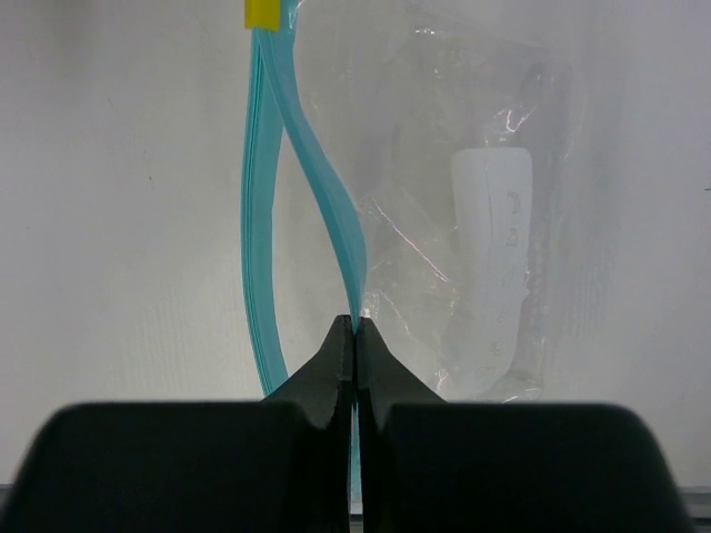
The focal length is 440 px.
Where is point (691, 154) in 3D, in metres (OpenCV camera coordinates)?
(0.186, -0.065, 0.241)

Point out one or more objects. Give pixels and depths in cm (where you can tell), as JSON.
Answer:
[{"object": "teal zipper", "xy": [322, 211]}, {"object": "clear zip-top bag", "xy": [444, 133]}, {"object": "white strip", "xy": [492, 278], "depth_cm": 26.2}]

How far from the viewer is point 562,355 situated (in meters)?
0.266

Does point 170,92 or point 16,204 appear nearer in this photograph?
point 170,92

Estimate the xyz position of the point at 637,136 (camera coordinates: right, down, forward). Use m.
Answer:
(0.156, -0.076, 0.242)

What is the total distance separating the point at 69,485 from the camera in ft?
0.100

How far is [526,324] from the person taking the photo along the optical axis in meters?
0.265

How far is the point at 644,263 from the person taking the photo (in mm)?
253

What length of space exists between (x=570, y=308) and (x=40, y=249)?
1.125 feet

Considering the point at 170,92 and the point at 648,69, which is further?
the point at 170,92

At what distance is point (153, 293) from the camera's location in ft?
0.933

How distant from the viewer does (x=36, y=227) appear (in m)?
0.285

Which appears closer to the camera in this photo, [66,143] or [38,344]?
[66,143]

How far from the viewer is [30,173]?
279 mm

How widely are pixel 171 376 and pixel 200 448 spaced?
0.291 metres

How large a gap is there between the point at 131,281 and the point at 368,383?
0.248 m

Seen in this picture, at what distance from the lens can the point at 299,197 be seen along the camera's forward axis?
265 millimetres

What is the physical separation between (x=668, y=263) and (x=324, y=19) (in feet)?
0.803
